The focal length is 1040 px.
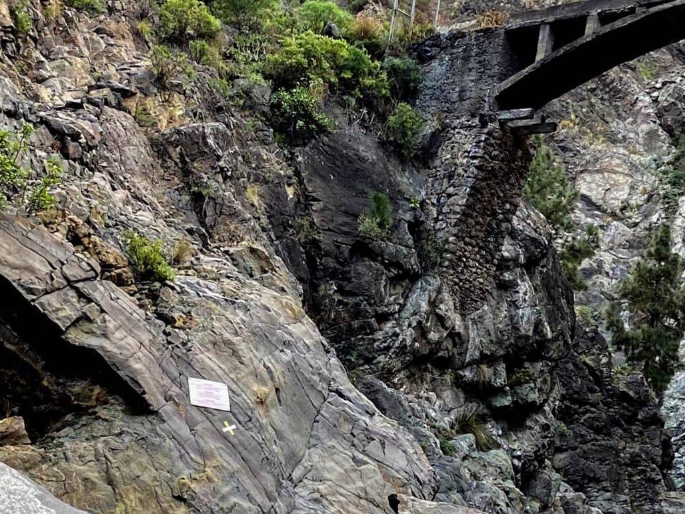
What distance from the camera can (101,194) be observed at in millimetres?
11021

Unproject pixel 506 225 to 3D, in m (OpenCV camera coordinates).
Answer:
(3.15, -0.57, 20.57)

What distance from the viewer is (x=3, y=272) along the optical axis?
9018mm

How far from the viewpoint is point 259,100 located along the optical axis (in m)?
16.2

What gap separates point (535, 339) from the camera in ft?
67.9

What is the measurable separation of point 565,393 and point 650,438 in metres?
2.81

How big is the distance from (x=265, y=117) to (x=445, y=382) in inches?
228

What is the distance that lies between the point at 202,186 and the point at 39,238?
12.0ft

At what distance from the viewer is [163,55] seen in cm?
1407

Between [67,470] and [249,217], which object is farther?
[249,217]

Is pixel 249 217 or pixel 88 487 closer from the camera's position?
pixel 88 487

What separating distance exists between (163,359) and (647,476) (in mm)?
15596

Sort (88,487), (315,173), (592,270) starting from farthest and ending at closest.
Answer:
(592,270) → (315,173) → (88,487)

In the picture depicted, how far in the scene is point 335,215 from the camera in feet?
55.3

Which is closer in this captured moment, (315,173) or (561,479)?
(315,173)

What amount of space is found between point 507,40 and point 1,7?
11.5 m

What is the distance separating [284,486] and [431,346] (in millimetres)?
8134

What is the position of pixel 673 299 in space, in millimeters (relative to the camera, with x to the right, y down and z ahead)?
(10304, 1384, 33333)

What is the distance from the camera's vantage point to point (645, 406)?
2377 cm

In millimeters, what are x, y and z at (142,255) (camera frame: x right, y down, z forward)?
(-2088, -3, 10727)

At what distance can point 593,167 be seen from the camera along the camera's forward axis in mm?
39395

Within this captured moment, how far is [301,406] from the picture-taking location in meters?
11.3

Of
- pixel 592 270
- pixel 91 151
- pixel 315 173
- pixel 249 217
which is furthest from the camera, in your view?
pixel 592 270
